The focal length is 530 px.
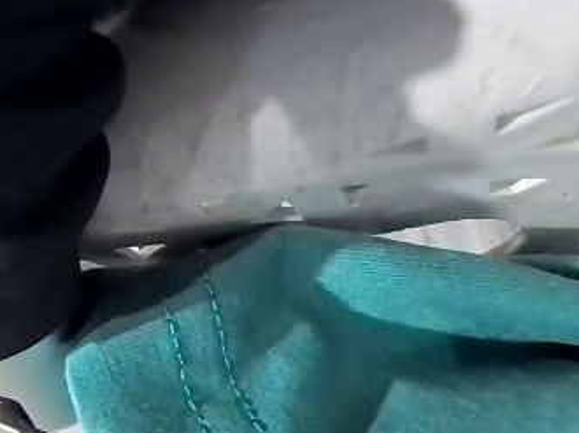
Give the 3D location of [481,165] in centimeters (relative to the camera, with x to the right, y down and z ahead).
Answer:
(2.5, -0.6, 7.5)

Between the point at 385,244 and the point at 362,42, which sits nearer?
the point at 362,42

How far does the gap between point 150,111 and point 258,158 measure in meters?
0.014

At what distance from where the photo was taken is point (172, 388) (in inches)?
2.84

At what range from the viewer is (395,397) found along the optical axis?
79 mm

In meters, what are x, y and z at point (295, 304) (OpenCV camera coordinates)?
(0.001, 0.013, 0.080)

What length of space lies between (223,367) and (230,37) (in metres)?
0.043

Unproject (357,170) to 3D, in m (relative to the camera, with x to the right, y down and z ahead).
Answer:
(0.008, -0.006, 0.070)

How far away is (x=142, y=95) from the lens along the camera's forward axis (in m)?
0.062

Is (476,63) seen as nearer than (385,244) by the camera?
Yes

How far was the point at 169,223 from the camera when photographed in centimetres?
7.7

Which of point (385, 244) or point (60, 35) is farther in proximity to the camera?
point (385, 244)

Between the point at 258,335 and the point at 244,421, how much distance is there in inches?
0.49

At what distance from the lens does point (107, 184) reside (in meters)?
0.070

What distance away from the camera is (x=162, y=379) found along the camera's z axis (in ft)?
0.236

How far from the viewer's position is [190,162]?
68mm

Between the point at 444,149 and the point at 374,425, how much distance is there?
0.040m

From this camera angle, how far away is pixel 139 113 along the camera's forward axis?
0.209ft

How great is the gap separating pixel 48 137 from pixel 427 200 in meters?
0.055

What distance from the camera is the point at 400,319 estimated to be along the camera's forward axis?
0.274ft

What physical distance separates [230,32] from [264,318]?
0.128 ft
